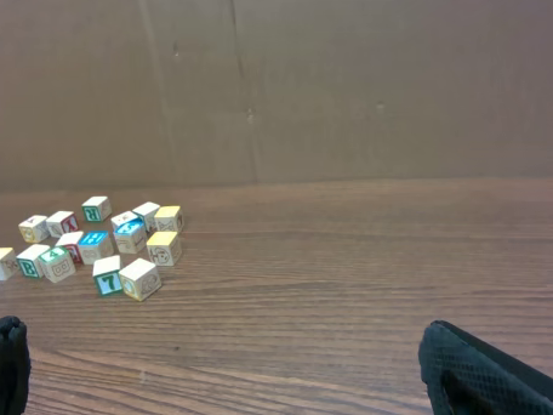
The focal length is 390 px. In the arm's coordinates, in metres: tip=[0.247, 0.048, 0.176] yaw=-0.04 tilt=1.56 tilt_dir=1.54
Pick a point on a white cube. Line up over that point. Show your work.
White cube: pixel (141, 279)
Where the gripper would land: below the picture
Error right in the picture: about -0.125 m
Error up in the picture: about 0.261 m
Picture right, in the arm's axes = (cos(yaw), sin(yaw)) = (cos(-0.04), sin(-0.04)) = (0.999, -0.040)
Picture up, in the arm's axes = (-sin(yaw), cos(yaw)) = (0.040, 0.999)
Move = error right * picture right + error up * picture up = -0.125 * (0.999, -0.040) + 0.261 * (0.040, 0.999) = (-0.114, 0.266) m
Target = tip + move = (0.247, 0.048) + (-0.114, 0.266) = (0.133, 0.314) m
Length of the move = sqrt((-0.114)^2 + 0.266^2) = 0.289 m
Lined up before moving (within 0.02 m)? 0.289 >= 0.02, so no
